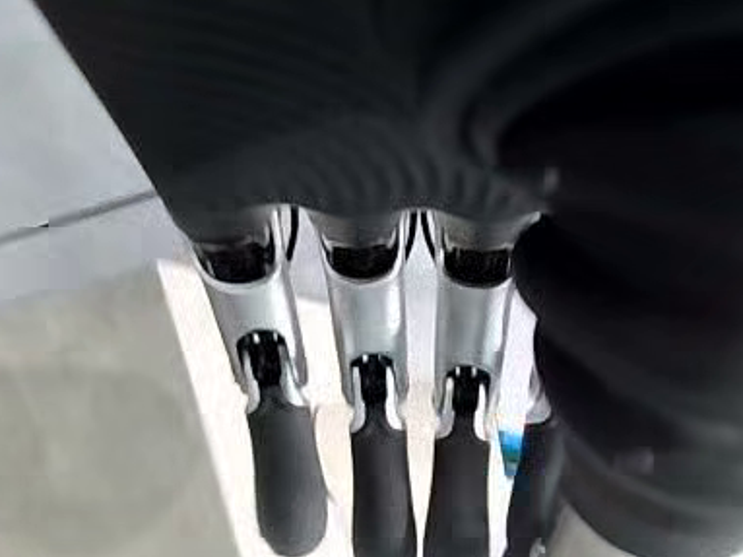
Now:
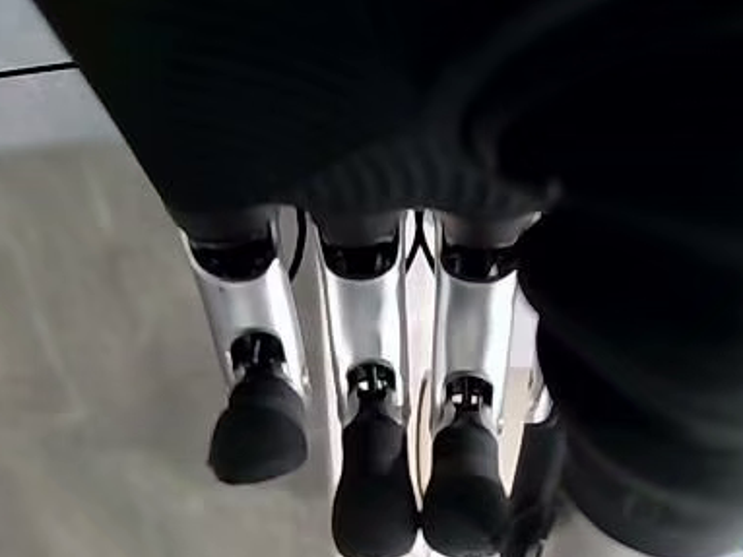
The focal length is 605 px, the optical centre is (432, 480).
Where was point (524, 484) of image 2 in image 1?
on the gripper
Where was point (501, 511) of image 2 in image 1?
on the gripper
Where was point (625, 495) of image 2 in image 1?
on the gripper
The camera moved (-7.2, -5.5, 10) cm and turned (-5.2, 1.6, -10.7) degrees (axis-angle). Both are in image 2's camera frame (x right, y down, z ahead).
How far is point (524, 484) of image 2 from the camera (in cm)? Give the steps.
Same point in image 1: it moves with the camera, so can't triangulate
Estimated depth ≈ 11.7 cm
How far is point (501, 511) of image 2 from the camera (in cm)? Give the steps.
Same point in image 1: it moves with the camera, so can't triangulate
Estimated depth ≈ 12.6 cm
